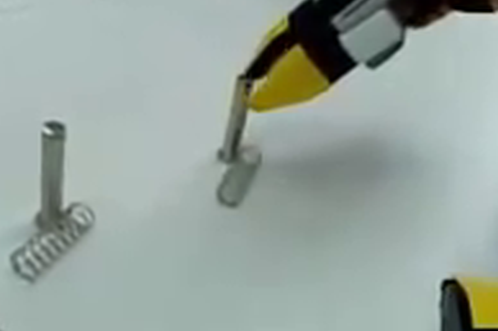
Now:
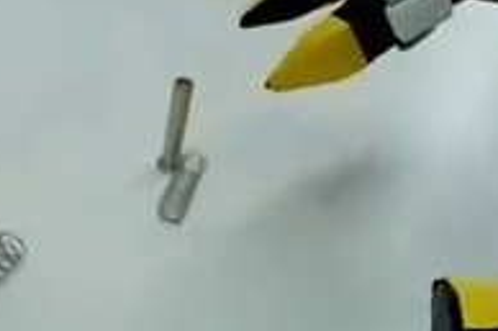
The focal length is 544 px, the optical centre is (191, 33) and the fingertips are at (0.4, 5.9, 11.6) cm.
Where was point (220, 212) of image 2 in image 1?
[273, 200]
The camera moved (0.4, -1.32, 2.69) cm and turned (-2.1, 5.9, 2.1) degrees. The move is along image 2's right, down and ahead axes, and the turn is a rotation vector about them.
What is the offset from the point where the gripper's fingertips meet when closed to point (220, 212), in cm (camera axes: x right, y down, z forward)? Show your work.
Match in image 1: (273, 200)
Lens distortion: small
With the camera's turn undone = (273, 200) rotated by (2.1, -5.9, -2.1) degrees = (221, 175)
Disparity in y = 175 − 212 = -37 px
Pixels from centre = 175 − 33 = 142 px
Depth = (focal length × move down − pixels from centre × move ahead) / disparity = (544 × (-1.32) − 142 × 2.69) / (-37) = (-718.08 − 381.98) / (-37) = -1100.06 / (-37) = 29.7 cm
Right of the camera ≈ 1.7 cm
Down from the camera ≈ 10.2 cm
From the fingertips = (right, down, depth) − fingertips = (1.7, 10.2, 29.7) − (0.4, 5.9, 11.6) = (1.3, 4.3, 18.1) cm
If I closed now, would that point be between the fingertips? no
